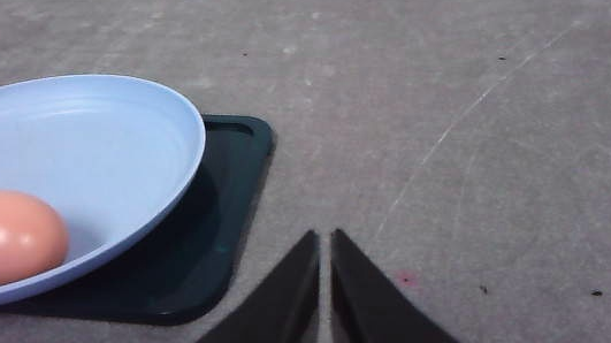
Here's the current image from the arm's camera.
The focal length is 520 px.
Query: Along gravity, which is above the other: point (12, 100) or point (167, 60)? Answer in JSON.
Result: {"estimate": "point (12, 100)"}
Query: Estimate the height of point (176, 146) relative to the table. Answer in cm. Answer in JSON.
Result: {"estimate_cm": 1.6}
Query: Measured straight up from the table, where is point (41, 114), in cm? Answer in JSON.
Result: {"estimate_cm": 1.5}
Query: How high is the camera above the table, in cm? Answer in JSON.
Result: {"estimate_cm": 21.0}
